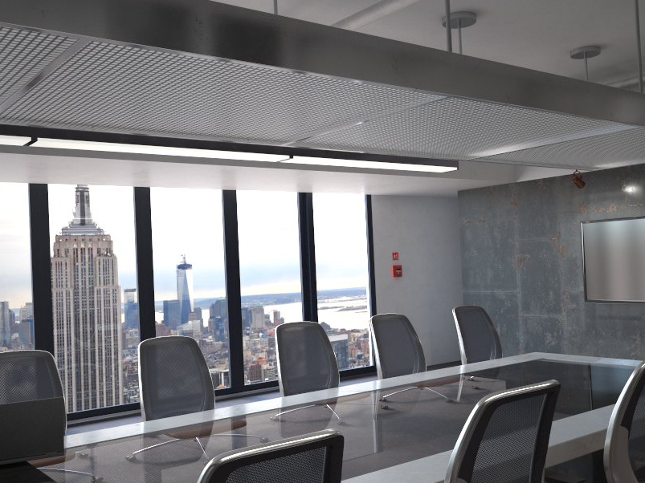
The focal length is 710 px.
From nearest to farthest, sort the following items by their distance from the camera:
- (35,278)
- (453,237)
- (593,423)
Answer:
(593,423) → (35,278) → (453,237)

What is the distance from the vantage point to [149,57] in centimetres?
245

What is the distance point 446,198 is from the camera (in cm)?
1113

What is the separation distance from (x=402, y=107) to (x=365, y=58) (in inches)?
23.3

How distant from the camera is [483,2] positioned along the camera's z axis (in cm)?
497

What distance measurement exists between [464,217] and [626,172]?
7.88 feet

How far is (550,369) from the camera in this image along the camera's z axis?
203 inches

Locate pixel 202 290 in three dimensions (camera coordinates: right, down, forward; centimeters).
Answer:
(-145, 60, 856)

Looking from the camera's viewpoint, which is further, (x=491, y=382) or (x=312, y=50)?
(x=491, y=382)

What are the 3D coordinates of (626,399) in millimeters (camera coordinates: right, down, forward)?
(1192, 623, 2797)

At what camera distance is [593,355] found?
8383mm

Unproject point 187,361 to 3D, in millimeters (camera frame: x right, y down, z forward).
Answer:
(-850, 757, 4474)

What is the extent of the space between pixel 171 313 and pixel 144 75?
19.4 ft

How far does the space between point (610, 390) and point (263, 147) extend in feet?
9.96

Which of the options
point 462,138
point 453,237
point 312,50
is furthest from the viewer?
point 453,237

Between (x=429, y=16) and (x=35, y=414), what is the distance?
148 inches

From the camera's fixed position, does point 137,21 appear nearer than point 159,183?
Yes

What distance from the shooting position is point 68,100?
300 cm

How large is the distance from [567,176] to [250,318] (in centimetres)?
426

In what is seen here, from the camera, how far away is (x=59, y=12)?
6.91 ft

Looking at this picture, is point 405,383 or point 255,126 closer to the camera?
point 255,126

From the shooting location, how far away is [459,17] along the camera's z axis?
5.13 meters

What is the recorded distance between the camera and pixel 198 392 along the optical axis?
4.44 metres
